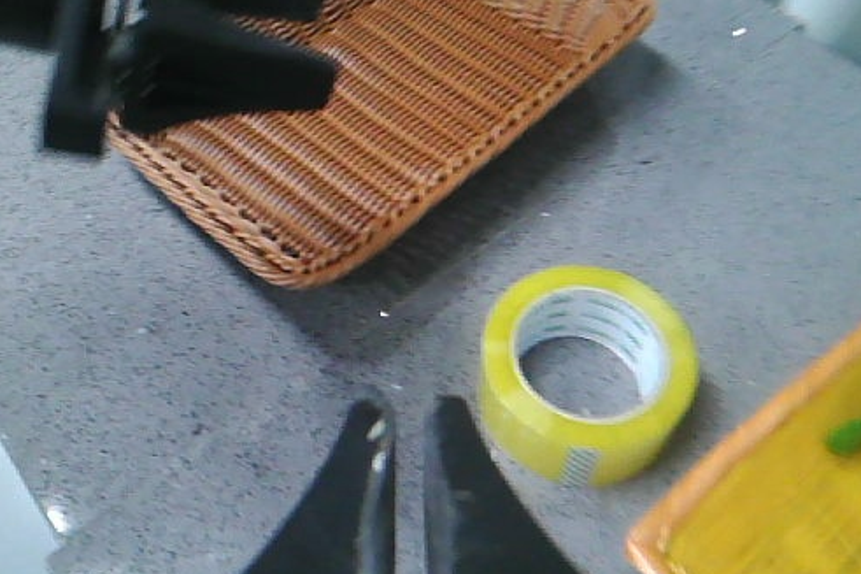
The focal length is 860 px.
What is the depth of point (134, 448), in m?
0.473
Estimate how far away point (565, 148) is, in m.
0.599
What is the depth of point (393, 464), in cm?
9.4
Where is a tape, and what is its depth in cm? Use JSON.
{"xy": [598, 306], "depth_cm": 48.5}
